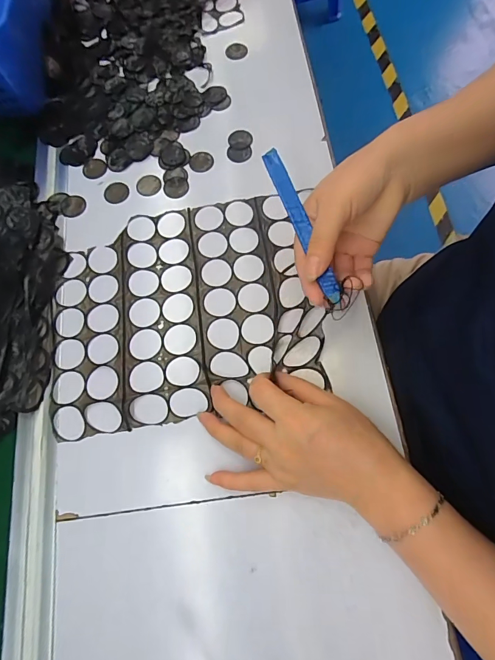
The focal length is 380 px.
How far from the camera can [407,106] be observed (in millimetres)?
1358

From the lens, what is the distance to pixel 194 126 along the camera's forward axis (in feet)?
1.486

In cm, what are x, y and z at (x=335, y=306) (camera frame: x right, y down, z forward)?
(7.0, -1.8, 30.4)

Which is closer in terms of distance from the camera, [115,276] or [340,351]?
[340,351]

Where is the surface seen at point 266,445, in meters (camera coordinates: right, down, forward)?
(0.015, 0.089, 0.297)

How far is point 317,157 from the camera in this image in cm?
44.0

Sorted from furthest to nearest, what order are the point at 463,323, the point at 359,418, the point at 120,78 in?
the point at 120,78, the point at 359,418, the point at 463,323

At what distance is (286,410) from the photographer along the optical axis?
0.935ft

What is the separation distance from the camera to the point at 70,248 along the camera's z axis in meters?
0.407

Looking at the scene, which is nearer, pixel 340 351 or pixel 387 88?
pixel 340 351

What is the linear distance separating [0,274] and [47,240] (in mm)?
56

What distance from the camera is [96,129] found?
456mm

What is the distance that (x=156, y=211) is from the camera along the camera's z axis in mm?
418

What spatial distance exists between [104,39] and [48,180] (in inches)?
8.83

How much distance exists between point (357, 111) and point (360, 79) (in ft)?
0.514

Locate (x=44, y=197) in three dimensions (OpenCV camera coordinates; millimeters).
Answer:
(-228, -149, 432)

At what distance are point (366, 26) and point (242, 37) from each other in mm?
1363

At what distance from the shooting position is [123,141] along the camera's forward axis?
44.6cm

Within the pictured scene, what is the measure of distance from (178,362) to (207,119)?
0.973 feet

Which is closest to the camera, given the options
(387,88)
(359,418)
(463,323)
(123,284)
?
(463,323)

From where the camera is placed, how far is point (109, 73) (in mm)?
484

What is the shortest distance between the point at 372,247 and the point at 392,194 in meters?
0.044

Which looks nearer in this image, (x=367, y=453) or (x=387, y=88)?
(x=367, y=453)
